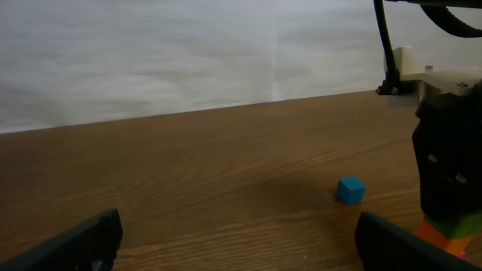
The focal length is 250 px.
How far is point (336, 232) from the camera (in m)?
0.300
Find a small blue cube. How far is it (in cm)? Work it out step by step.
Position in the image: (352, 188)
Endpoints: (351, 176), (351, 204)
Apparent size = 204 − 176 = 28 px
True size ≈ 3.9 cm
Depth = focal length × true size ÷ apparent size = 250 × 3.9 ÷ 28 = 34.8 cm
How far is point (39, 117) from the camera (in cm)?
55.1
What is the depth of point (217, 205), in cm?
34.8
